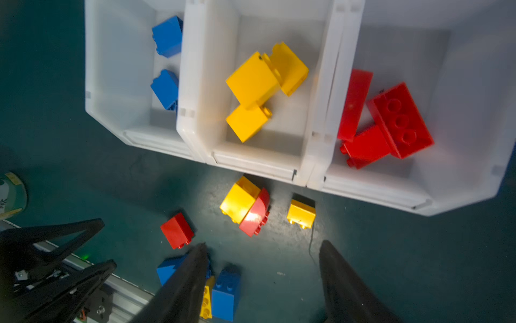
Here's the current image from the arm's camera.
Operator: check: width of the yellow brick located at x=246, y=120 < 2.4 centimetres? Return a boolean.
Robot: False
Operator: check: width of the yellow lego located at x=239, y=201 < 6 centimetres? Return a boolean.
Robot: True
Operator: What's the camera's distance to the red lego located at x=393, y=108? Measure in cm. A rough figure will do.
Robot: 18 centimetres.
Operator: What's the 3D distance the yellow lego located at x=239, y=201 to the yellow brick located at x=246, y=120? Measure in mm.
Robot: 91 millimetres.
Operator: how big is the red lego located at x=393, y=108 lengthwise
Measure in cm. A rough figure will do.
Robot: 6 centimetres.
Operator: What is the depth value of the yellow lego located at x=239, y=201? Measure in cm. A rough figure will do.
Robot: 22 centimetres.
